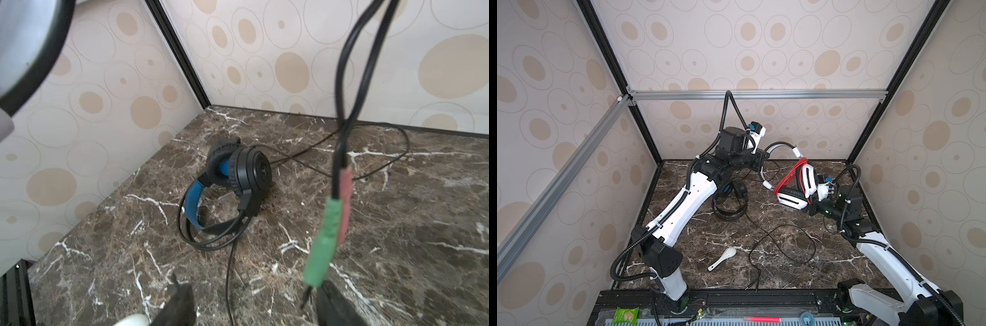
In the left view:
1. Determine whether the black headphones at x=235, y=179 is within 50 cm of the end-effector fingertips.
Yes
